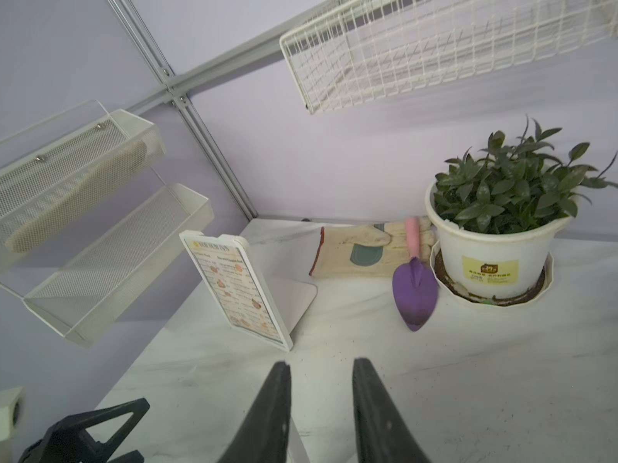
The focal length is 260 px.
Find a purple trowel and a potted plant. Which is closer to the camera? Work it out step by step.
Purple trowel: at (414, 280), depth: about 42.9 cm
Potted plant: at (501, 201), depth: about 28.2 cm
Depths: 28.2 < 42.9
Closer to the camera: potted plant
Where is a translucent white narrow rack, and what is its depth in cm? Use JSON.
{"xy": [79, 301], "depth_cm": 50.9}
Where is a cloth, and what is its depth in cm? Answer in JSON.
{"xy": [365, 249], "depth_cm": 54.6}
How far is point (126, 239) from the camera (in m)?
0.57
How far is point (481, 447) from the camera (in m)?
0.29
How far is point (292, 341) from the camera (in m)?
0.47
